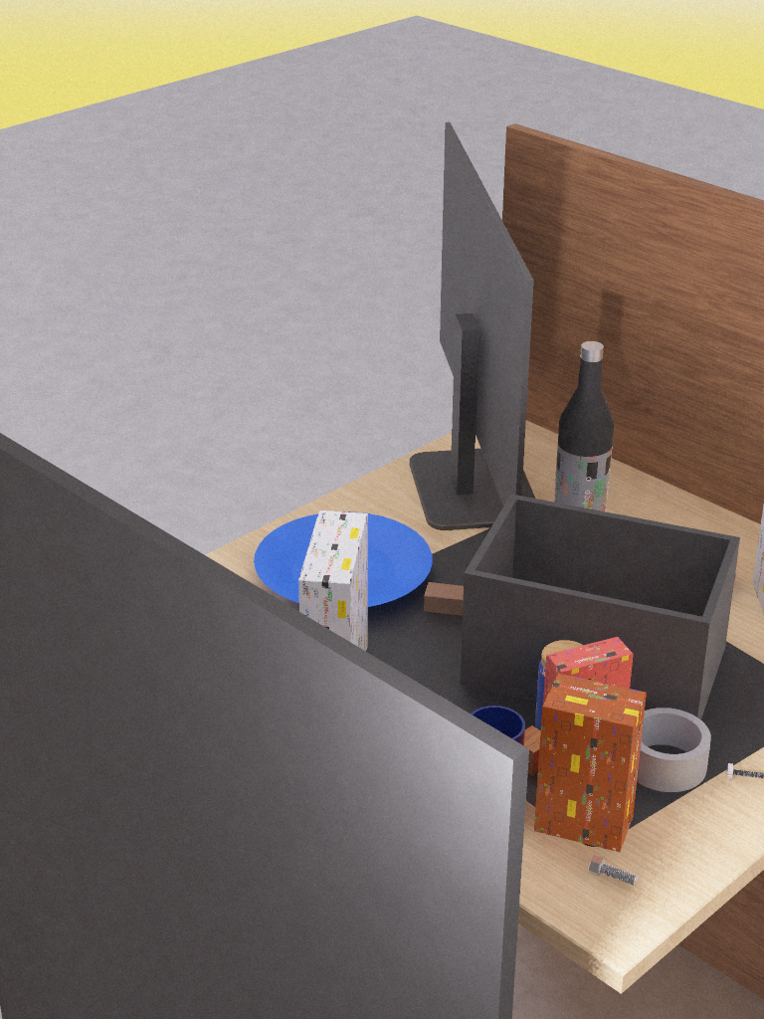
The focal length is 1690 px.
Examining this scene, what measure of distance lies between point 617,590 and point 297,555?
462 mm

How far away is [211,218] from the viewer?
5851 millimetres

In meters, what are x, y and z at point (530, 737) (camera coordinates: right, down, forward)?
(0.176, 0.270, 2.001)

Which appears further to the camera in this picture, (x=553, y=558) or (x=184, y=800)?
(x=553, y=558)

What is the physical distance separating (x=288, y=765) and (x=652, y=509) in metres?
1.03

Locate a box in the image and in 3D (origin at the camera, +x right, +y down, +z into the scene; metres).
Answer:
[589,761], at (0.225, 0.273, 1.837)

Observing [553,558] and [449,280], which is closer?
[553,558]

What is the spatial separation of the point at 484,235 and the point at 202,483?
2.12 metres

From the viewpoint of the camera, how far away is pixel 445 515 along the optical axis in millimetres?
2476

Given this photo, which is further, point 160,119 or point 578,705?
point 160,119

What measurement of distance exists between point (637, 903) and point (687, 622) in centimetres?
34.2

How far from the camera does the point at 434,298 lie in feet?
17.37

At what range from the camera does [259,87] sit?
23.316ft

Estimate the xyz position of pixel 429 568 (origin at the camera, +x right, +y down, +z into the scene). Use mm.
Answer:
(65, 81, 2331)

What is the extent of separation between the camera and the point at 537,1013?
283.3cm

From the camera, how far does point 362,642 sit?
7.058 ft

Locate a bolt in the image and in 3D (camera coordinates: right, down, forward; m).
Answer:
(610,871), at (0.248, 0.394, 1.843)

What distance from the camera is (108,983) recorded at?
2.15 m

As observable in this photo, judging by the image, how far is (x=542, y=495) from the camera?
2.55 m
